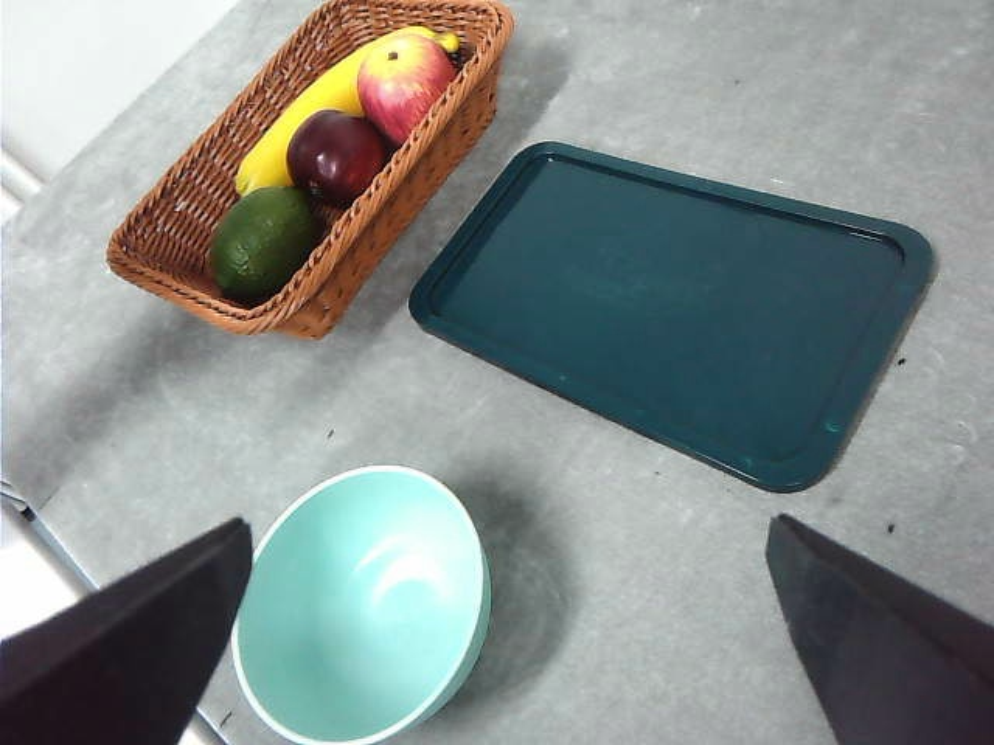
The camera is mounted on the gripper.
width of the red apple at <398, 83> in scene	0.068m
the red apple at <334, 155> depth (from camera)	0.468m
